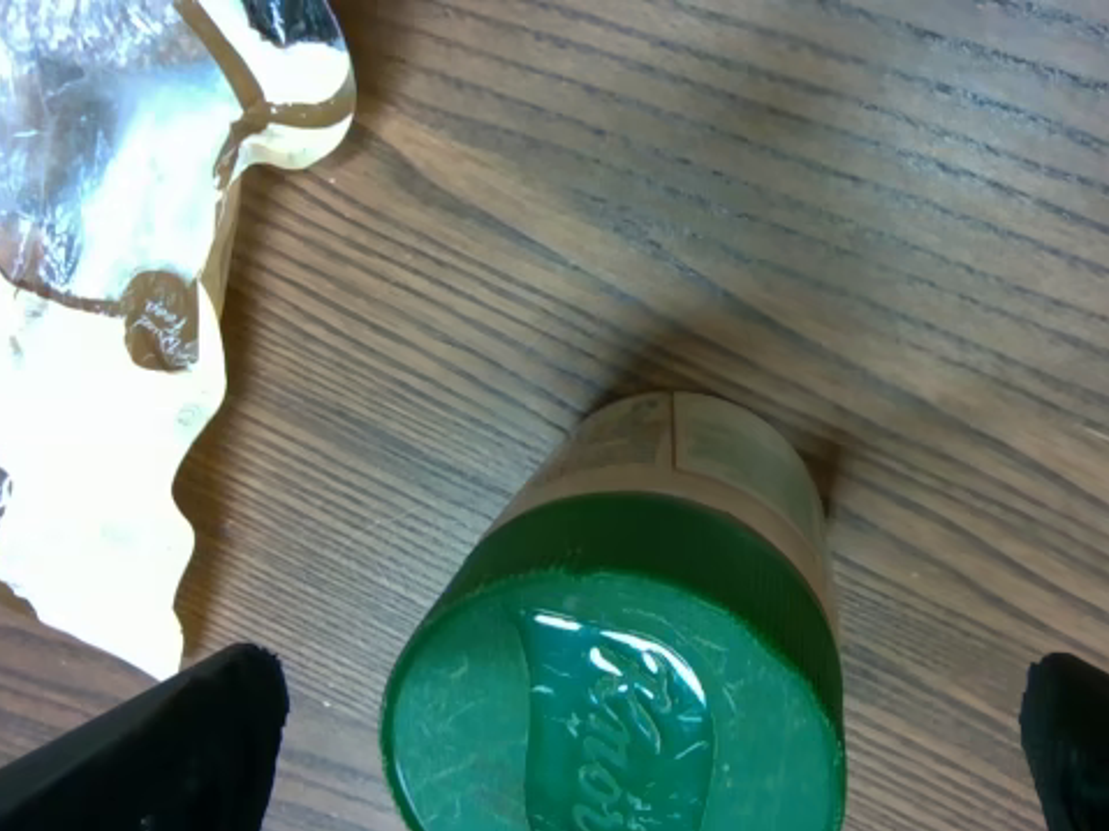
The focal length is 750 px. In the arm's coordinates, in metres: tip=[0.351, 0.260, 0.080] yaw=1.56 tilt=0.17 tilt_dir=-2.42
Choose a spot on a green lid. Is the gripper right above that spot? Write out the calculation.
Green lid: at (614, 693)
Spot straight below the gripper: (666, 683)
Offset right in the image ≈ -0.007 m
Offset up in the image ≈ -0.002 m
Image right, in the arm's axes = (cos(yaw), sin(yaw)) = (cos(1.56), sin(1.56)) = (0.011, 1.000)
Image up, in the arm's axes = (-sin(yaw), cos(yaw)) = (-1.000, 0.011)
Move = offset right · image right + offset up · image up = -0.007 · (0.011, 1.000) + (-0.002) · (-1.000, 0.011) = (0.002, -0.007) m
Goal = tip + move = (0.351, 0.260) + (0.002, -0.007) = (0.353, 0.253) m
Length of the move = √(0.002² + (-0.007)²) = 0.007 m
Lined up (within 0.02 m)? 0.007 < 0.02, so yes
